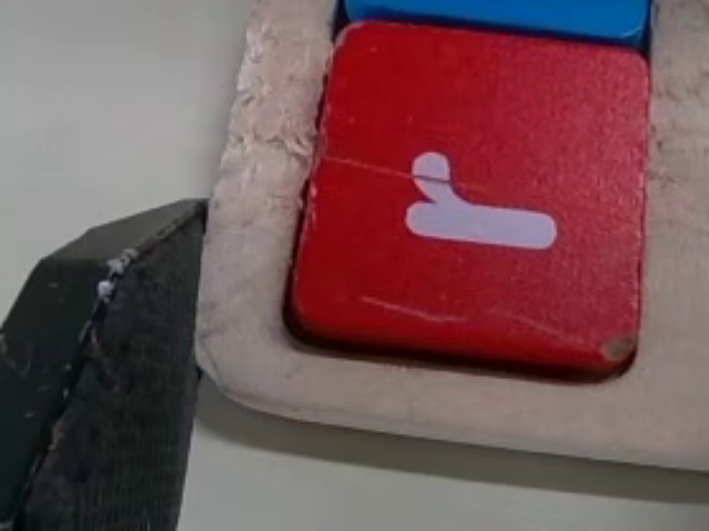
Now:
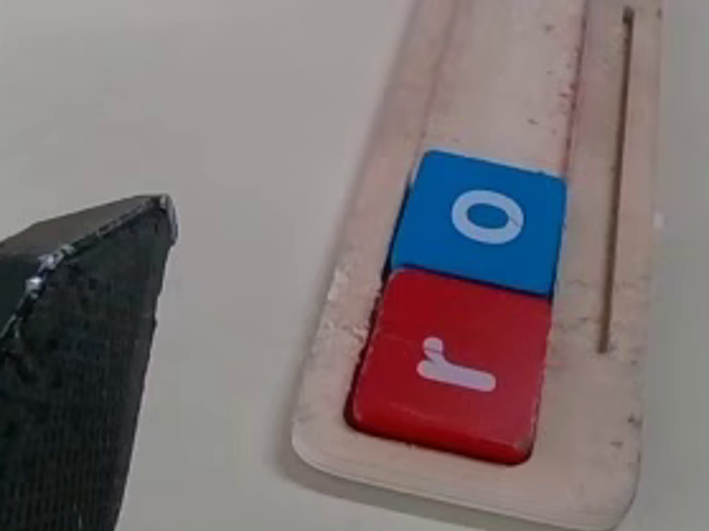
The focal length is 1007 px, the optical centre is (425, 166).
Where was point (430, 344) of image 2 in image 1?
[427, 167]
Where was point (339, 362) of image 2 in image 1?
[266, 211]
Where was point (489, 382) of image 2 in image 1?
[543, 230]
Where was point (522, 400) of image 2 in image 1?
[609, 255]
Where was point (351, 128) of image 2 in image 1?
out of view
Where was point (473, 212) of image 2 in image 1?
out of view
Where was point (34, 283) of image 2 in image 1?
on the gripper
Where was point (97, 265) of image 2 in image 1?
on the gripper
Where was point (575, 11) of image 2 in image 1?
out of view
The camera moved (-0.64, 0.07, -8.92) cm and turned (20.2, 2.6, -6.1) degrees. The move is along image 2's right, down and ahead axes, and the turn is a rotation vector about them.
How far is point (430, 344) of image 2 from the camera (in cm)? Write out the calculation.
Same point in image 1: (427, 167)
Lens distortion: small
Without the rotation = (427, 167) rotated by (-20.2, -2.6, 6.1) degrees = (359, 535)
Parallax in y = 535 - 344 = 191 px
Pixels from centre = 535 - 166 = 369 px
Depth = (focal length * move down - pixels from centre * move ahead) / parallax = (1007 * 0.07 - 369 * (-8.92)) / 191 = (70.49 - (-3291.48)) / 191 = 3361.97 / 191 = 17.6 cm
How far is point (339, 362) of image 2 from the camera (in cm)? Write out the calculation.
Same point in image 1: (266, 211)
Lens distortion: small
Without the rotation = (266, 211) rotated by (-20.2, -2.6, 6.1) degrees = (179, 568)
Parallax in y = 568 - 362 = 206 px
Pixels from centre = 568 - 166 = 402 px
Depth = (focal length * move down - pixels from centre * move ahead) / parallax = (1007 * 0.07 - 402 * (-8.92)) / 206 = (70.49 - (-3585.84)) / 206 = 3656.33 / 206 = 17.7 cm
